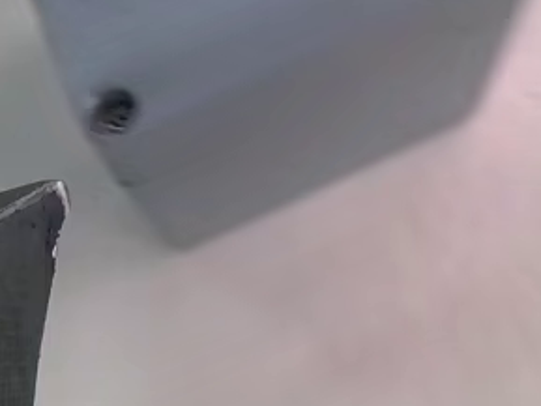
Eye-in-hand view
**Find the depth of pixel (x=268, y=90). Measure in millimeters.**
118

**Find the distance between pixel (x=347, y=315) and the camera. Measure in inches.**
6.1

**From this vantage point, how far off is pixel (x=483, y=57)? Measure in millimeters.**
140

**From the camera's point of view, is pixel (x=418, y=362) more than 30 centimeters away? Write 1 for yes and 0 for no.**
0

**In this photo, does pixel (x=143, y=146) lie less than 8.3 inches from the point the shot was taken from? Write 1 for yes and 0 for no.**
1

